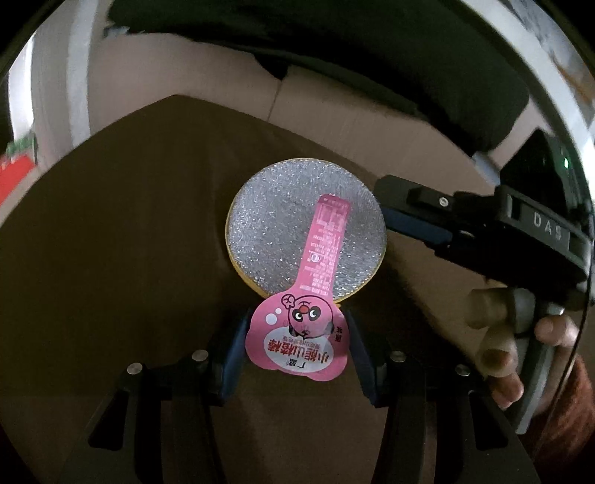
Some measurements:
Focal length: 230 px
Is the pink lollipop-shaped wrapper at pixel (301, 335) or is the round lid at pixel (290, 227) the farther one from the camera? Return JSON.
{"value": "round lid"}
Checking: how far is point (144, 167) from the round lid at pixel (290, 227)? (Unit: mm) Roughly is fine. Return JSON.
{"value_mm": 134}
Out of point (144, 167) and point (253, 389), which one is the farther away? Return JSON.
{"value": "point (144, 167)"}
Checking: how far is point (212, 309) from my camera right now? (Unit: mm) Roughly is fine. Return JSON.
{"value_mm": 111}
I want to know how far point (109, 292) is from the camera. (Unit: mm) Roughly is fine. Return JSON.
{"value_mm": 90}
